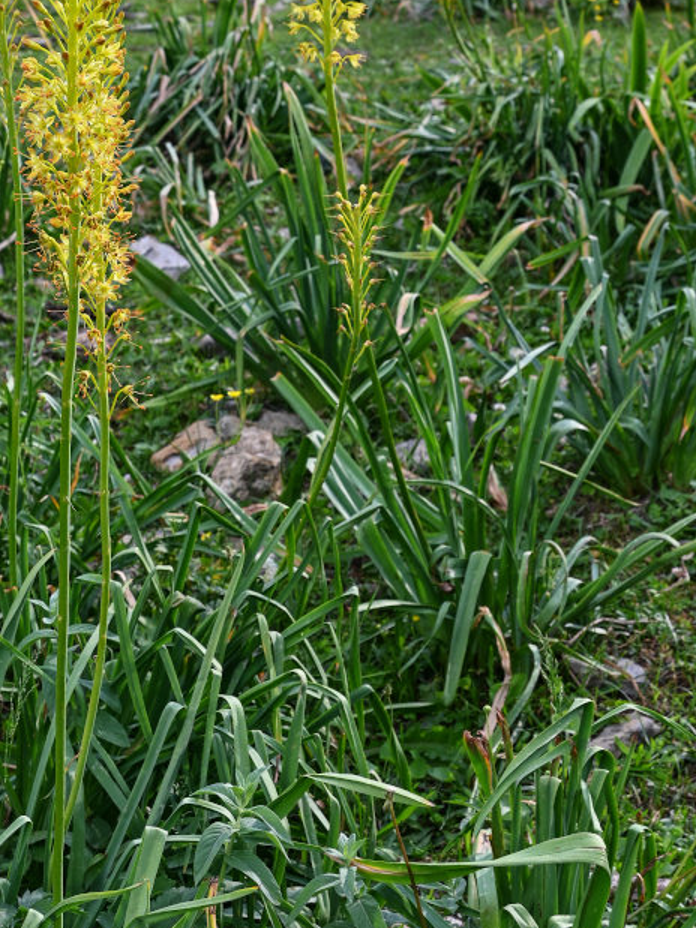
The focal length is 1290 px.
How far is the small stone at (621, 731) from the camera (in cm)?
255.1
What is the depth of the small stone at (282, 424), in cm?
368.8
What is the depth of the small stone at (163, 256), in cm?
465.0
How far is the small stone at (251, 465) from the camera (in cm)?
332.4
